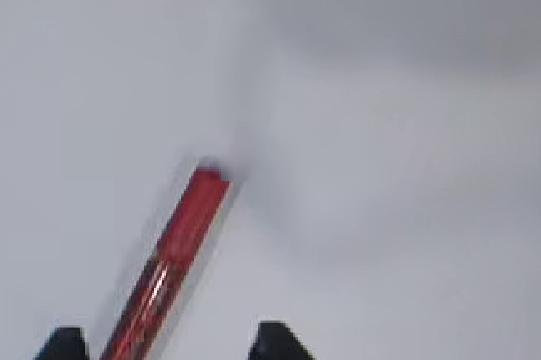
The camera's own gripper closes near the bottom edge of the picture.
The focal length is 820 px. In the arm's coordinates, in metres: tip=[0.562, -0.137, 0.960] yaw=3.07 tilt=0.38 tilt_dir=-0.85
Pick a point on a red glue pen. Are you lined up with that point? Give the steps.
Red glue pen: at (168, 275)
Going straight down, the gripper lands at: (288, 174)
Error right in the image ≈ -0.040 m
Error up in the image ≈ -0.035 m
Image right, in the arm's axes = (cos(yaw), sin(yaw)) = (cos(3.07), sin(3.07)) = (-0.997, 0.072)
Image up, in the arm's axes = (-sin(yaw), cos(yaw)) = (-0.072, -0.997)
Move = error right × image right + error up × image up = -0.040 × (-0.997, 0.072) + (-0.035) × (-0.072, -0.997) = (0.042, 0.032) m
New position = tip + move = (0.562, -0.137) + (0.042, 0.032) = (0.604, -0.105) m
Distance to move = √(0.042² + 0.032²) = 0.053 m
Lined up (within 0.02 m)? 0.053 ≥ 0.02, so no
